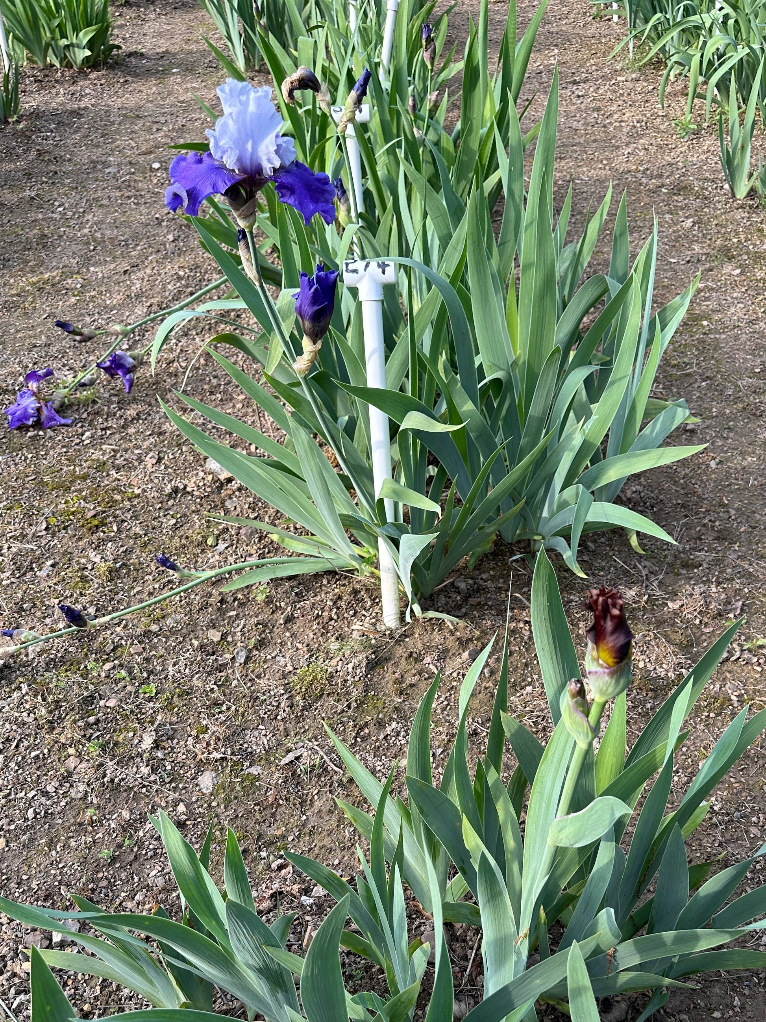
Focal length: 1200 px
[request] What distance separates the spot at column 419, row 636 from the iris flower stalk near column 573, row 696?
[reply] Between the spot at column 419, row 636 and the iris flower stalk near column 573, row 696, the distance is 0.82 m.
[request] Estimate how far from the lens the unopened iris bud near column 608, row 645 is.
[reply] The range from the camera to the unopened iris bud near column 608, row 645 is 1.03 m.
[request] The flower stem near column 294, row 356 and the iris flower stalk near column 573, row 696: which one is nearer to the camera?
[reply] Depth-wise, of the flower stem near column 294, row 356 and the iris flower stalk near column 573, row 696, the nearer is the iris flower stalk.
[request] In this picture, how far from the camera is the white plastic stake near column 380, row 433?
[reply] The z-distance from the camera to the white plastic stake near column 380, row 433 is 1.70 m.
[request] Out of the spot at column 235, row 687 and the spot at column 497, row 831, which one is the farther away?
[reply] Comparing the spot at column 235, row 687 with the spot at column 497, row 831, the object at greater depth is the spot at column 235, row 687.
[request] depth of the spot at column 419, row 636
[reply] The photo places the spot at column 419, row 636 at a depth of 1.86 m.
